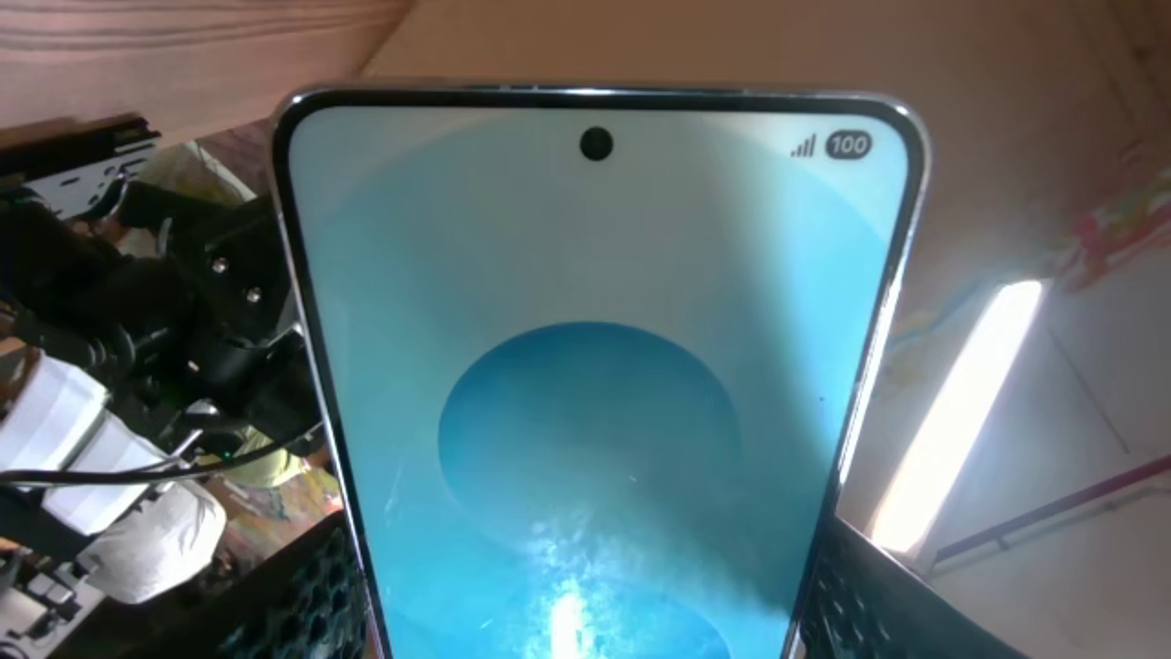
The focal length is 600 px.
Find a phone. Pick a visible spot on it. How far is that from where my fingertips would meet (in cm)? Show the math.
Where the fingertips would meet: at (580, 541), depth ≈ 9.5 cm
Phone: at (595, 262), depth ≈ 7.0 cm
Forward = object depth - fingertip depth = 7.0 - 9.5 = -2.5 cm
Right of the fingertips ≈ 0.2 cm
Down from the fingertips ≈ -4.2 cm
Distance = sqrt(forward^2 + right^2 + down^2) = sqrt((-2.5)^2 + 0.2^2 + (-4.2)^2) = 4.9 cm
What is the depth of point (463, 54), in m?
0.783
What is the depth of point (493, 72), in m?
0.787
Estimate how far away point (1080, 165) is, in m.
0.702
